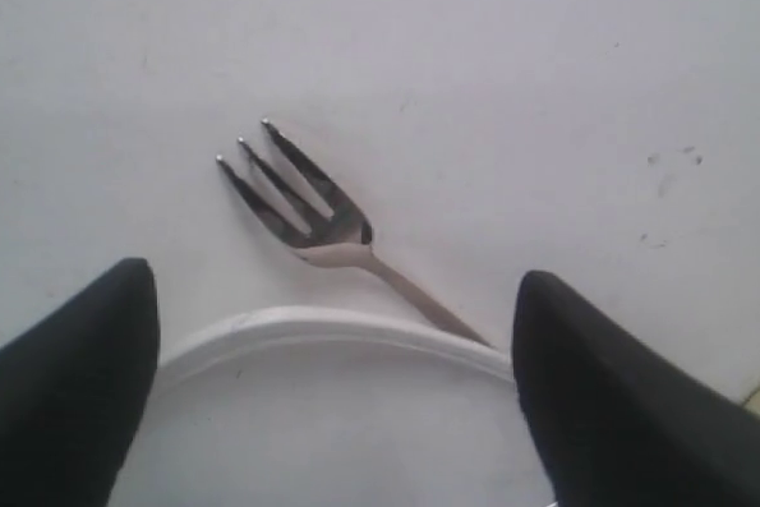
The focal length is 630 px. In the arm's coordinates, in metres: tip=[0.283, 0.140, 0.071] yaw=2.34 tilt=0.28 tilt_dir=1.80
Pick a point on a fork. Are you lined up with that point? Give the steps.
Fork: at (339, 240)
Where the gripper would land: (288, 176)
Gap right in the image: about 0.015 m
Gap up in the image: about -0.022 m
Image right, in the arm's axes = (cos(yaw), sin(yaw)) = (cos(2.34), sin(2.34)) = (-0.696, 0.718)
Image up, in the arm's axes = (-sin(yaw), cos(yaw)) = (-0.718, -0.696)
Move = gap right * image right + gap up * image up = 0.015 * (-0.696, 0.718) + (-0.022) * (-0.718, -0.696) = (0.005, 0.026) m
Goal = tip + move = (0.283, 0.140) + (0.005, 0.026) = (0.288, 0.166) m
Length of the move = sqrt(0.005^2 + 0.026^2) = 0.026 m
Lined up (within 0.02 m)? 0.026 >= 0.02, so no
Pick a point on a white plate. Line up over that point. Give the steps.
White plate: at (290, 409)
Where the gripper would land: (288, 176)
Gap right in the image: about -0.001 m
Gap up in the image: about -0.088 m
Image right, in the arm's axes = (cos(yaw), sin(yaw)) = (cos(2.34), sin(2.34)) = (-0.696, 0.718)
Image up, in the arm's axes = (-sin(yaw), cos(yaw)) = (-0.718, -0.696)
Move = gap right * image right + gap up * image up = -0.001 * (-0.696, 0.718) + (-0.088) * (-0.718, -0.696) = (0.064, 0.061) m
Goal = tip + move = (0.283, 0.140) + (0.064, 0.061) = (0.347, 0.201) m
Length of the move = sqrt(0.064^2 + 0.061^2) = 0.088 m
Lined up before the move (within 0.02 m)? 0.088 >= 0.02, so no
